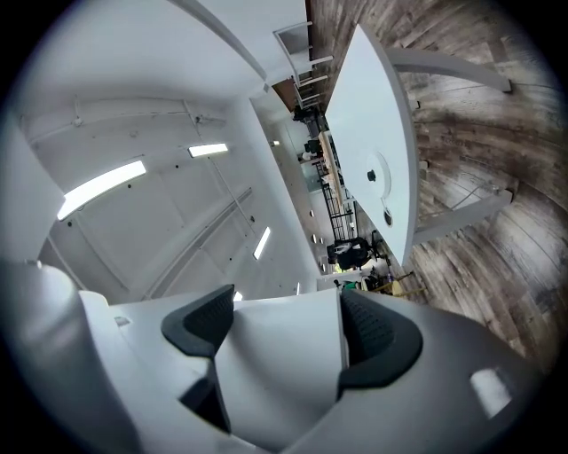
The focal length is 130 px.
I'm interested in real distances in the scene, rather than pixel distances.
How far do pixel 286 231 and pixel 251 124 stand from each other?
12.723 feet

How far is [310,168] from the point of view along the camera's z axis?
17.076 feet

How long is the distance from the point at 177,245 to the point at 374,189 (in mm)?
2634

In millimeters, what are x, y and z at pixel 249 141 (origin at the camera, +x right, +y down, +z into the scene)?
(-1088, -2498, 3600)

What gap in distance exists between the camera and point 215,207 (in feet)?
9.529

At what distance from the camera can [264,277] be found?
4342 millimetres

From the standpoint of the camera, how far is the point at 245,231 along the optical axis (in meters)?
3.921

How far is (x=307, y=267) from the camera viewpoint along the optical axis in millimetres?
6128

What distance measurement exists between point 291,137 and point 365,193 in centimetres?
589.2

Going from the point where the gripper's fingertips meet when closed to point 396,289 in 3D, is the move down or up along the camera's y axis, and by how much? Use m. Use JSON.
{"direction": "down", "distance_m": 0.763}

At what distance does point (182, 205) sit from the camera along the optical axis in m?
2.112

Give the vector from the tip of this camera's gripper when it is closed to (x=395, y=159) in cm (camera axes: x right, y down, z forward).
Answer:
(23.9, -19.1, 11.5)

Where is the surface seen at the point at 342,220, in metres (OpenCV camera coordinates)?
(2.246, -0.155, 5.134)

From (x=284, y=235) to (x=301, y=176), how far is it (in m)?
2.544

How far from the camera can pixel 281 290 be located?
5233 millimetres

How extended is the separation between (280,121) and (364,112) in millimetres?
6138

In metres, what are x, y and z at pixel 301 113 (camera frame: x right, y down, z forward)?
(0.502, -3.618, 3.658)

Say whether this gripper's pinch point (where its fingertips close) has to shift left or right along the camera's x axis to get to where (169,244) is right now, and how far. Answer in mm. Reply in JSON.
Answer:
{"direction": "left", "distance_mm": 1873}

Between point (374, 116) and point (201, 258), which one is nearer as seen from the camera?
point (374, 116)

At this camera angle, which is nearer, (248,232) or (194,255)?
(194,255)

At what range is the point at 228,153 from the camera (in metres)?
3.593

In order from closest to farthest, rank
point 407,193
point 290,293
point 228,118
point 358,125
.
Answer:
1. point 407,193
2. point 358,125
3. point 228,118
4. point 290,293

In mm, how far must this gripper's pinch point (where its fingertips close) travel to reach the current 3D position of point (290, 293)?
6410

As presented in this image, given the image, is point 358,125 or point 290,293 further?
point 290,293

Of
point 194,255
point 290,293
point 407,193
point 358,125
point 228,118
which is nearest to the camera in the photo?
point 407,193

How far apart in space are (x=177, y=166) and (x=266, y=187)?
8.983ft

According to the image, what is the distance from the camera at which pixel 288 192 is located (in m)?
4.383
